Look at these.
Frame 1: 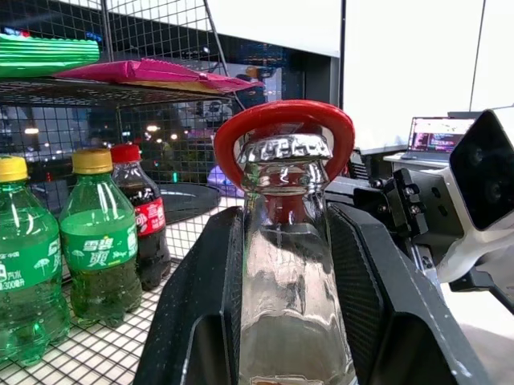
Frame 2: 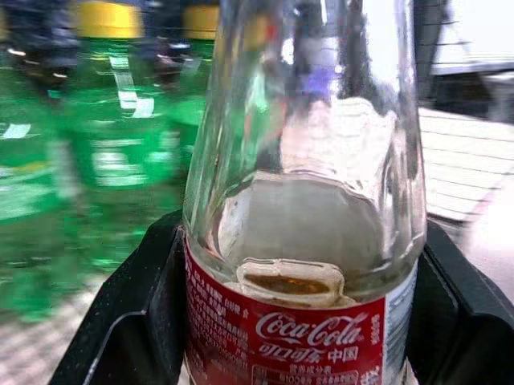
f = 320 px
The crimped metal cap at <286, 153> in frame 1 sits 88 mm from the camera.
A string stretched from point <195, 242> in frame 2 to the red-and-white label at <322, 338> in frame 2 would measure 29 mm.
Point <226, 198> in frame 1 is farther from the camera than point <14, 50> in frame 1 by 600 mm.
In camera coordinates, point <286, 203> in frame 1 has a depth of 92 mm.
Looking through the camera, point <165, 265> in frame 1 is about 382 mm away.
